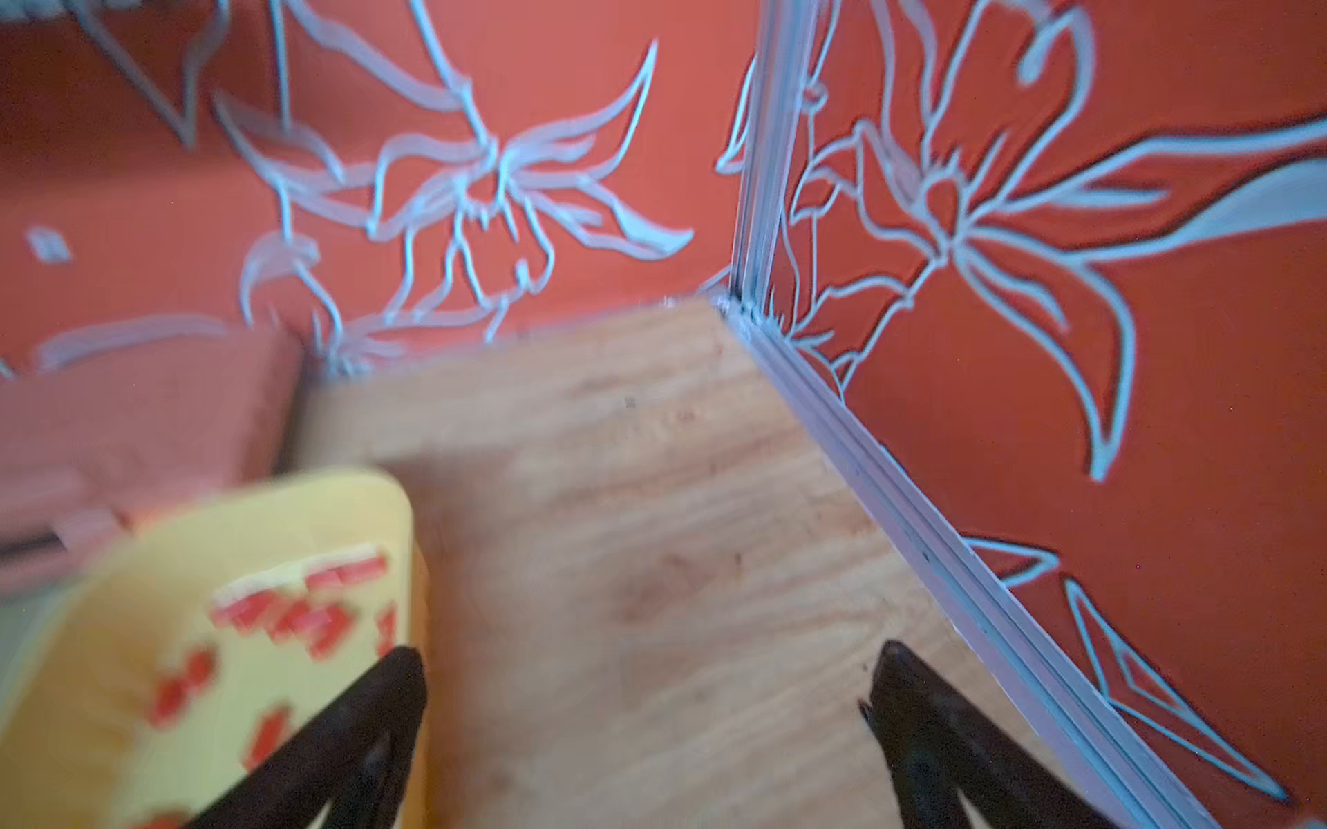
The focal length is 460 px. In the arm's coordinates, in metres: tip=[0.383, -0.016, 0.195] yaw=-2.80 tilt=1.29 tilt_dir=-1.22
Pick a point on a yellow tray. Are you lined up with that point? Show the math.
Yellow tray: at (186, 758)
Going straight down, the gripper lands at: (664, 827)
Error right in the image ≈ -0.241 m
Error up in the image ≈ 0.023 m
Image right, in the arm's axes = (cos(yaw), sin(yaw)) = (cos(-2.80), sin(-2.80)) = (-0.942, -0.335)
Image up, in the arm's axes = (-sin(yaw), cos(yaw)) = (0.335, -0.942)
Move = error right × image right + error up × image up = -0.241 × (-0.942, -0.335) + 0.023 × (0.335, -0.942) = (0.235, 0.059) m
Target = tip + move = (0.383, -0.016) + (0.235, 0.059) = (0.618, 0.043) m
Length of the move = √(0.235² + 0.059²) = 0.242 m
Lined up (within 0.02 m)? 0.242 ≥ 0.02, so no
